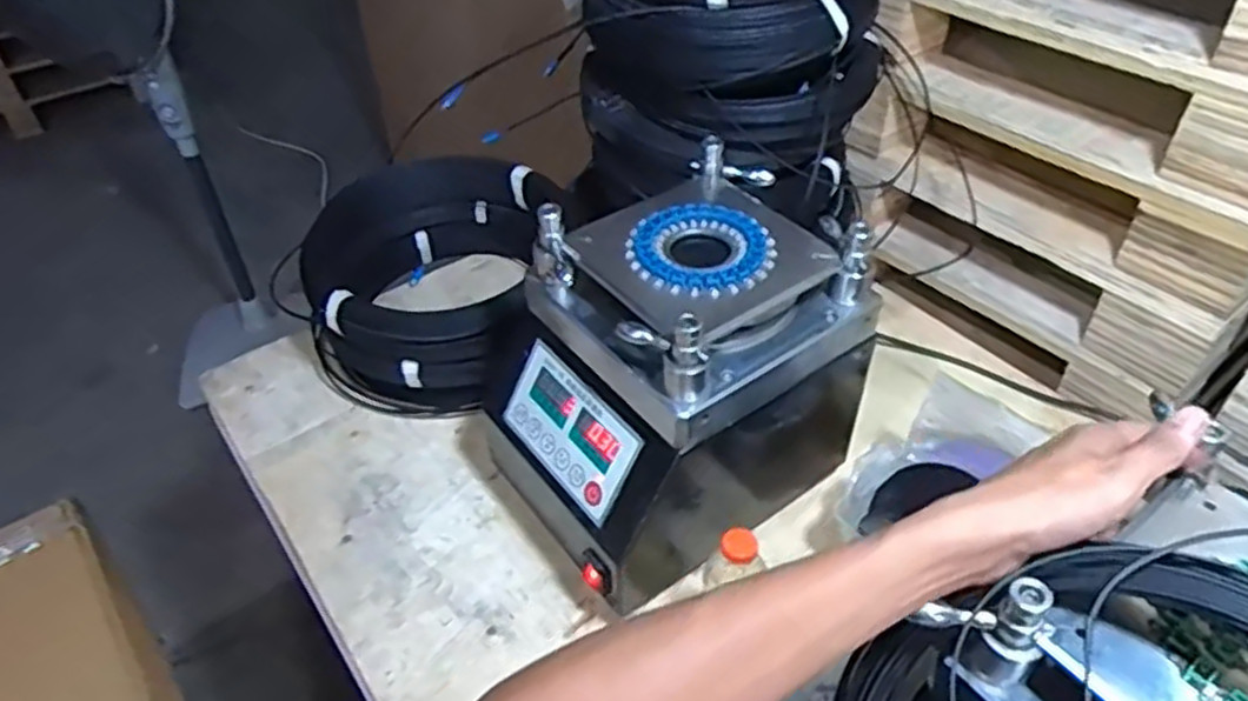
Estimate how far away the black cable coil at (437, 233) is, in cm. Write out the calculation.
Endpoints: (316, 217), (573, 217)
Physical size ≈ 30.4 cm
Size in pixels = 573 − 316 = 257 px
Focal length ≈ 830 px
Distance = focal length × physical size ÷ size in pixels = 830 × 30.4 ÷ 257 = 98.2 cm
